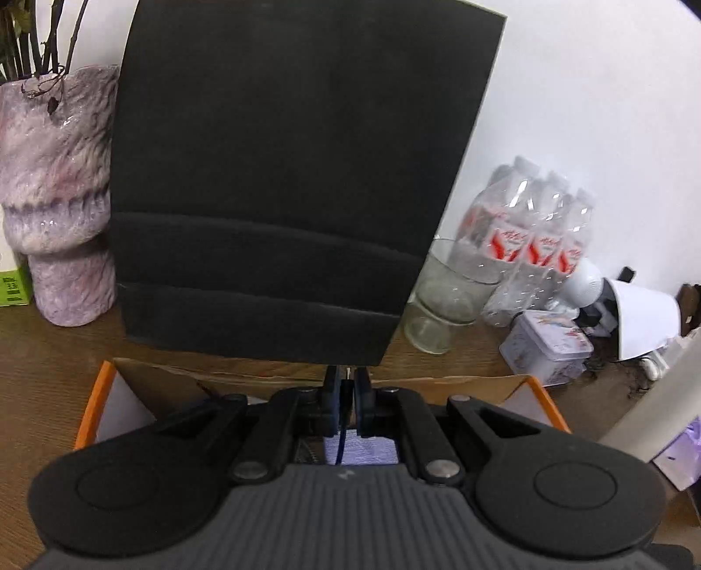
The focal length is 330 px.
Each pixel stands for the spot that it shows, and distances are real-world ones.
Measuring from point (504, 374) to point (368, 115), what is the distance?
0.318 metres

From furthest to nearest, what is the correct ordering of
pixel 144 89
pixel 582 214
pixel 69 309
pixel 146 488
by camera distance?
1. pixel 582 214
2. pixel 69 309
3. pixel 144 89
4. pixel 146 488

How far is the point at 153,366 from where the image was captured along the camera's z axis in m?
0.169

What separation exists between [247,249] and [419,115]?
0.510ft

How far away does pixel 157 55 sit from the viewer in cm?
14.1

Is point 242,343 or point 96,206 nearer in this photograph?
point 96,206

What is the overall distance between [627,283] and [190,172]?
2.454 feet

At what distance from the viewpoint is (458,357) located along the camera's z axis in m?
0.360

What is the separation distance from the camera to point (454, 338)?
0.349 meters

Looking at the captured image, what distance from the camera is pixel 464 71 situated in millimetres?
173

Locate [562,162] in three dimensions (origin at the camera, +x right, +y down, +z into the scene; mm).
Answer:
(278, -169, 334)

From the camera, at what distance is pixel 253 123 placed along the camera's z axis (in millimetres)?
184

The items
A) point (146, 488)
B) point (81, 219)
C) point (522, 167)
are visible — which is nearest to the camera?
point (146, 488)

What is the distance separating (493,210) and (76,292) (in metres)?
0.448

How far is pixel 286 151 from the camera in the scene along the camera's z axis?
199 mm

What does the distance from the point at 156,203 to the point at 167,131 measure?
0.172 ft

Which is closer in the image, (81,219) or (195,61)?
(195,61)

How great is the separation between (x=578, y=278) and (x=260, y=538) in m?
0.515

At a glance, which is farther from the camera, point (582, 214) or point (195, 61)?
point (582, 214)

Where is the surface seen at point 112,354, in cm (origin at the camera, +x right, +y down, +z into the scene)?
(-21.4, 5.5, 23.7)

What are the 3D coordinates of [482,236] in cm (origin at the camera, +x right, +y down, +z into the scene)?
(15.3, -6.4, 34.8)

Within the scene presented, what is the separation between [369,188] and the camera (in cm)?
22.1

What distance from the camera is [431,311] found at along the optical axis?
32.8cm
